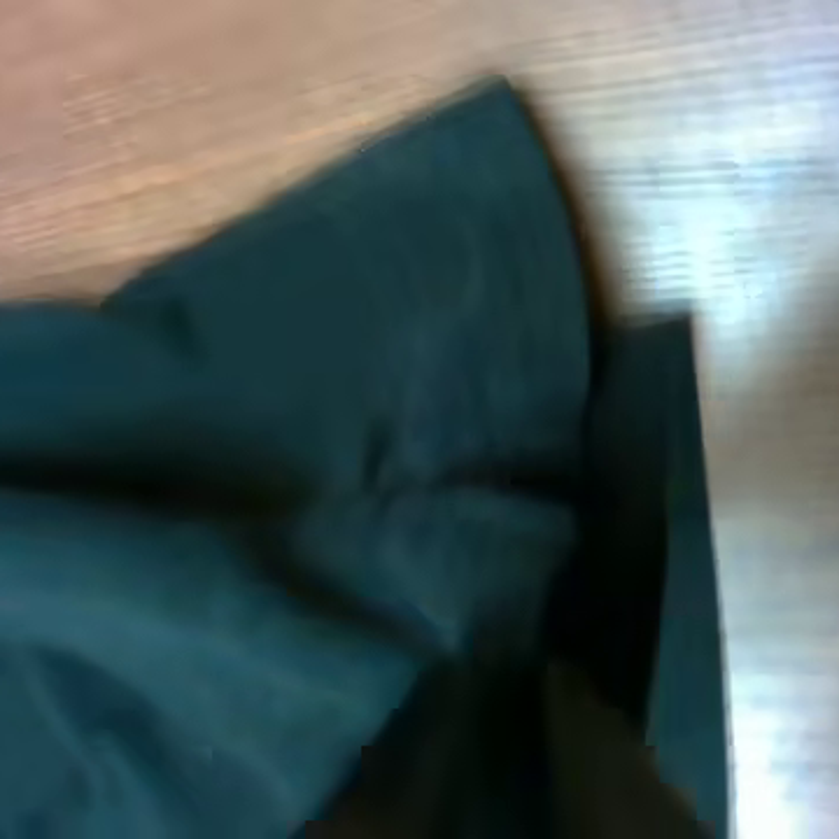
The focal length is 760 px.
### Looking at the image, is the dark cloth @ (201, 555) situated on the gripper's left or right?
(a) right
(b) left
(b)

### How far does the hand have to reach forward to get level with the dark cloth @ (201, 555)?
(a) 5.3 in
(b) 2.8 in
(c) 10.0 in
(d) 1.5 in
(a)

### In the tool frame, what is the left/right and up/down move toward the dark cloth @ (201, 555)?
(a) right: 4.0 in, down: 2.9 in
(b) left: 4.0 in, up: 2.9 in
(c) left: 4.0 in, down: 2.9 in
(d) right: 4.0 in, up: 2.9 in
(c)

